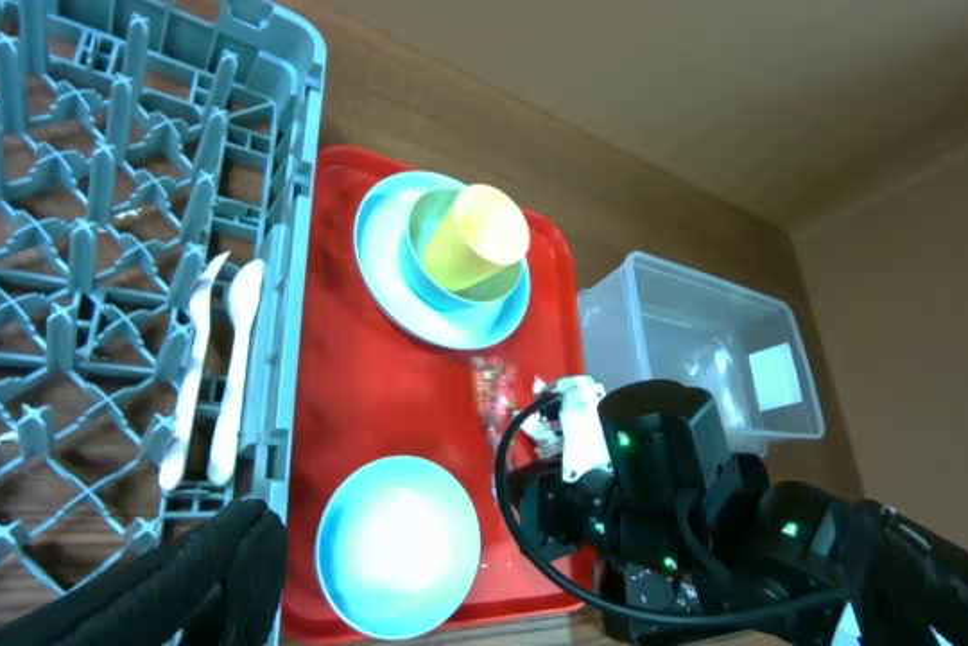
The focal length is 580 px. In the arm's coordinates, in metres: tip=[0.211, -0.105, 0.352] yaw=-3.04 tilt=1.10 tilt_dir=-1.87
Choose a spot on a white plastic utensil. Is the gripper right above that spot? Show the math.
White plastic utensil: pixel (250, 279)
Where the gripper would land: (192, 605)
Error right in the picture: about -0.027 m (measured parallel to the ground, though from here the point appears right of the landing spot)
Error up in the picture: about 0.202 m
Picture right, in the arm's axes = (cos(yaw), sin(yaw)) = (cos(-3.04), sin(-3.04)) = (-0.995, -0.101)
Picture up, in the arm's axes = (-sin(yaw), cos(yaw)) = (0.101, -0.995)
Move = error right * picture right + error up * picture up = -0.027 * (-0.995, -0.101) + 0.202 * (0.101, -0.995) = (0.047, -0.198) m
Goal = tip + move = (0.211, -0.105) + (0.047, -0.198) = (0.258, -0.303) m
Distance to move = sqrt(0.047^2 + (-0.198)^2) = 0.204 m
Lined up (within 0.02 m)? 0.204 >= 0.02, so no
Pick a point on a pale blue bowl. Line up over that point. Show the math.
Pale blue bowl: pixel (397, 539)
Where the gripper would land: (192, 605)
Error right in the picture: about 0.119 m
Error up in the picture: about 0.049 m
Picture right, in the arm's axes = (cos(yaw), sin(yaw)) = (cos(-3.04), sin(-3.04)) = (-0.995, -0.101)
Picture up, in the arm's axes = (-sin(yaw), cos(yaw)) = (0.101, -0.995)
Move = error right * picture right + error up * picture up = 0.119 * (-0.995, -0.101) + 0.049 * (0.101, -0.995) = (-0.113, -0.061) m
Goal = tip + move = (0.211, -0.105) + (-0.113, -0.061) = (0.098, -0.166) m
Distance to move = sqrt((-0.113)^2 + (-0.061)^2) = 0.128 m
Lined up before the move (within 0.02 m)? 0.128 >= 0.02, so no
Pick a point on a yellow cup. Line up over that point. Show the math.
Yellow cup: pixel (481, 239)
Where the gripper would land: (192, 605)
Error right in the picture: about 0.123 m
Error up in the picture: about 0.278 m
Picture right, in the arm's axes = (cos(yaw), sin(yaw)) = (cos(-3.04), sin(-3.04)) = (-0.995, -0.101)
Picture up, in the arm's axes = (-sin(yaw), cos(yaw)) = (0.101, -0.995)
Move = error right * picture right + error up * picture up = 0.123 * (-0.995, -0.101) + 0.278 * (0.101, -0.995) = (-0.094, -0.289) m
Goal = tip + move = (0.211, -0.105) + (-0.094, -0.289) = (0.117, -0.394) m
Distance to move = sqrt((-0.094)^2 + (-0.289)^2) = 0.304 m
Lined up before the move (within 0.02 m)? 0.304 >= 0.02, so no
